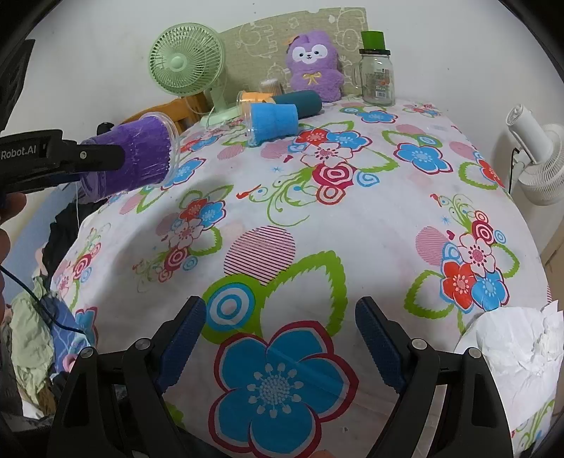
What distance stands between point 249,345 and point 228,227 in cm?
11.6

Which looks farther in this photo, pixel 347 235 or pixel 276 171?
pixel 276 171

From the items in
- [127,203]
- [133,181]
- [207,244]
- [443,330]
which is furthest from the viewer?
[127,203]

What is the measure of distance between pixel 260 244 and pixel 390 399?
0.15 metres

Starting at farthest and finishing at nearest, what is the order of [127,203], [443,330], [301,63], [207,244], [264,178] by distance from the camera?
[301,63]
[127,203]
[264,178]
[207,244]
[443,330]

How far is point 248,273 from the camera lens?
16.3 centimetres

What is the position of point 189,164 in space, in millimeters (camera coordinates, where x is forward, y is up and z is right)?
(348, 138, -162)

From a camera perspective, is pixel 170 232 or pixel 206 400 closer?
pixel 206 400

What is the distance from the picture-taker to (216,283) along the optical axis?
0.534 feet

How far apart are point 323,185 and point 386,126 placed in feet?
0.69

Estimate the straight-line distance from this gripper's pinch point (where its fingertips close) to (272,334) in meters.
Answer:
0.02

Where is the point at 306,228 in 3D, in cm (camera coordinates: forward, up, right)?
(18.1, 1.1, 2.2)

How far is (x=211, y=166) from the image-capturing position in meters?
0.31

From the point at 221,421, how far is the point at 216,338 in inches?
2.28

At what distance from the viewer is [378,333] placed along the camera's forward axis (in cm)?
8.2

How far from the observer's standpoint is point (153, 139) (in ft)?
0.47

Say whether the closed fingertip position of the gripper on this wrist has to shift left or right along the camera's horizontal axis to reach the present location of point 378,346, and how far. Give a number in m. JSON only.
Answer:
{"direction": "right", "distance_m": 0.042}

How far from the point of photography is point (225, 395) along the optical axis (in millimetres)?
103

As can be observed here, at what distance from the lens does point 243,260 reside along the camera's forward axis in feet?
0.57

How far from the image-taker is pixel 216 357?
122mm

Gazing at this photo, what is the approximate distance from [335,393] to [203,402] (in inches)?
3.17

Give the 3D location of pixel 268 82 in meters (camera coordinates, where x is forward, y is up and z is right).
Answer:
(0.503, 0.457, -0.034)

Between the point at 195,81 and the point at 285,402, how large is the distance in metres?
0.62

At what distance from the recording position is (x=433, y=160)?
21.2 cm

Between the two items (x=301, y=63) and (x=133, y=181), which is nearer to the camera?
(x=133, y=181)

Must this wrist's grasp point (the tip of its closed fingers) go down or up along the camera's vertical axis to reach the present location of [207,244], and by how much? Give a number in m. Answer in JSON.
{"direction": "up", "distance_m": 0.033}

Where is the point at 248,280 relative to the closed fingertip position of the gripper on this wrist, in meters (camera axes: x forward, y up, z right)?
(0.029, 0.007, -0.025)
